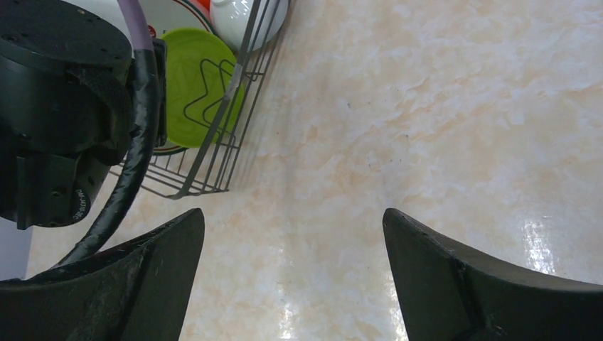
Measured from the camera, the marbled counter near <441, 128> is 0.332 meters away.
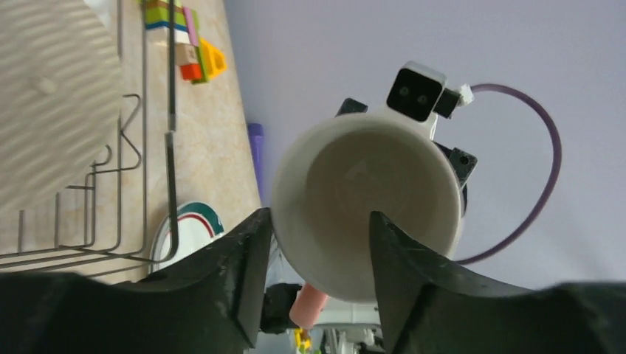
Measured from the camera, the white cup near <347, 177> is 0.169 meters away.
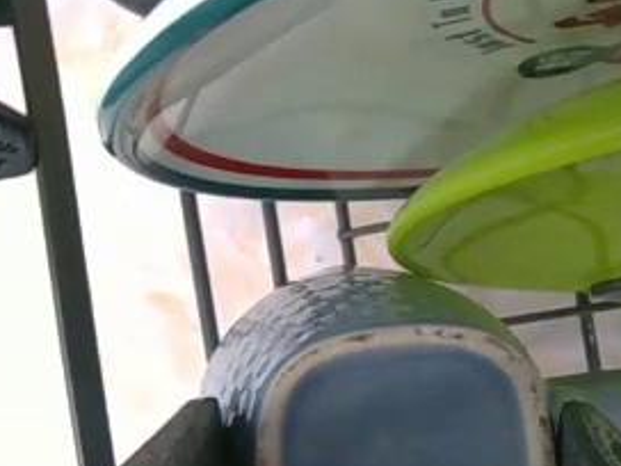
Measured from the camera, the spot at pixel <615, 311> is 0.257 meters away.
